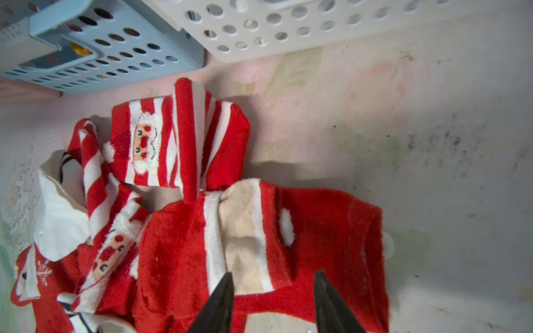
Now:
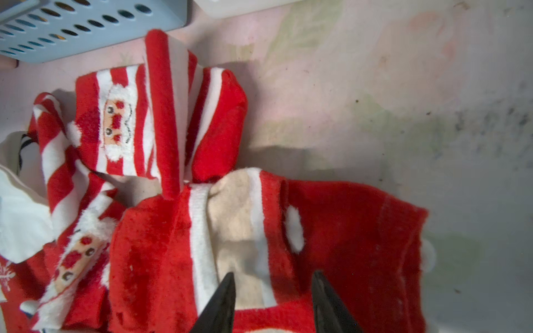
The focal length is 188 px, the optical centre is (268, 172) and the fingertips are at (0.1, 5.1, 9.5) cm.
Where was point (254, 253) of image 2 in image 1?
[255, 246]
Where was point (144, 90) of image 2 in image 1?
[170, 119]
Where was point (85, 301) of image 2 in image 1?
[115, 290]
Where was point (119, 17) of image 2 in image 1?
[152, 64]
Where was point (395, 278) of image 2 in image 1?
[360, 261]
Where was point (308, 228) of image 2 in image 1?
[297, 226]
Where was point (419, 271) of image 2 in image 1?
[381, 257]
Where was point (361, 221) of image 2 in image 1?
[336, 218]
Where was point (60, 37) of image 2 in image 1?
[103, 77]
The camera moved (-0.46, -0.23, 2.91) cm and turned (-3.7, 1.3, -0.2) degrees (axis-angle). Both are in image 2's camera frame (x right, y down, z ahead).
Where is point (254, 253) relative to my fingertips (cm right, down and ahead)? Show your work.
In image 1: (255, 246)
Lens distortion: small
Corrected for the turn = (255, 246) rotated by (3.7, -1.3, 0.2) degrees = (251, 232)
Disparity in y = 232 - 253 = -21 px
Pixels from centre = 232 - 172 = 60 px
Depth = (focal length × move down - pixels from centre × move ahead) / disparity = (188 × (-0.23) - 60 × 2.91) / (-21) = (-43.24 - 174.6) / (-21) = -217.84 / (-21) = 10.4 cm
Right of the camera ≈ -0.8 cm
Down from the camera ≈ 4.2 cm
Offset = (right, down, depth) - fingertips = (-0.8, 4.2, 10.4) - (0.1, 5.1, 9.5) = (-0.9, -0.9, 0.9) cm
Between the fingers? maybe
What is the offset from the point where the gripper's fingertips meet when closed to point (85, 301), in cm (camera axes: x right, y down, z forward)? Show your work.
In image 1: (115, 290)
Lens distortion: small
Corrected for the turn = (115, 290) rotated by (3.7, -1.3, 0.2) degrees = (113, 275)
Disparity in x = 113 - 85 = 28 px
Pixels from centre = 113 - 268 = -155 px
Depth = (focal length × move right - pixels from centre × move ahead) / disparity = (188 × (-0.46) - (-155) × 2.91) / 28 = (-86.48 - (-451.05)) / 28 = 364.57 / 28 = 13.0 cm
Right of the camera ≈ -12.8 cm
Down from the camera ≈ 8.4 cm
Offset = (right, down, depth) - fingertips = (-12.8, 8.4, 13.0) - (0.1, 5.1, 9.5) = (-12.9, 3.3, 3.5) cm
Between the fingers? no
